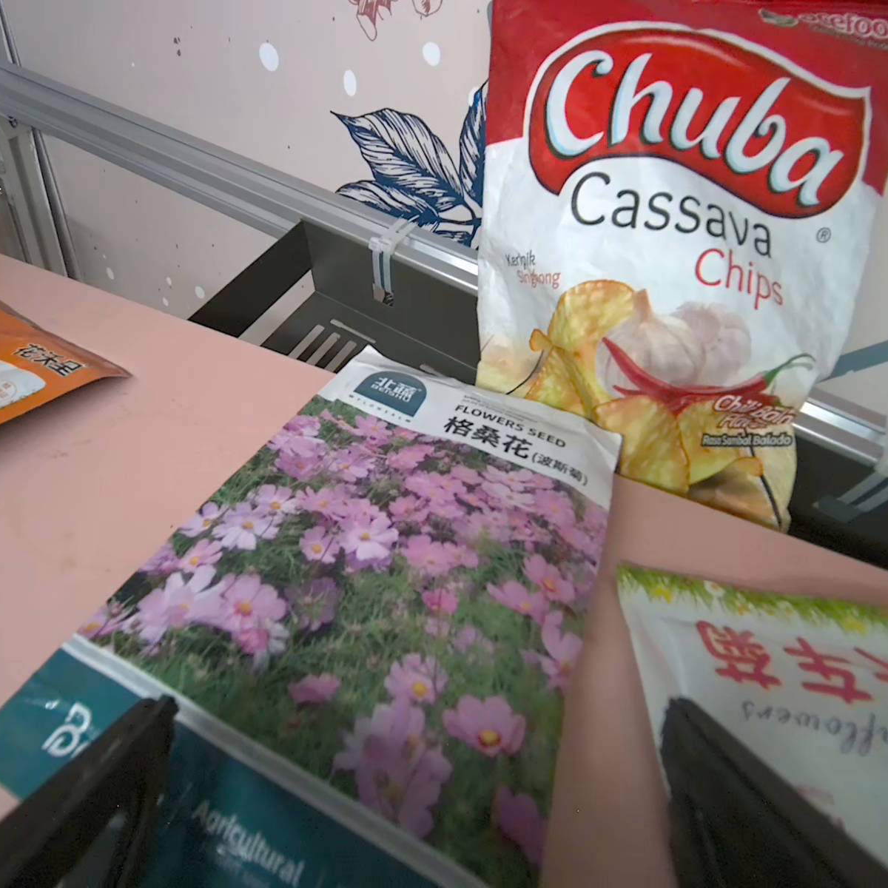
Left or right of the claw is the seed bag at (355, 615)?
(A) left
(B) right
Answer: (A) left
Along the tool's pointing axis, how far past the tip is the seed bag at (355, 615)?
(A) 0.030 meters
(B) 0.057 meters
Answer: (A) 0.030 meters
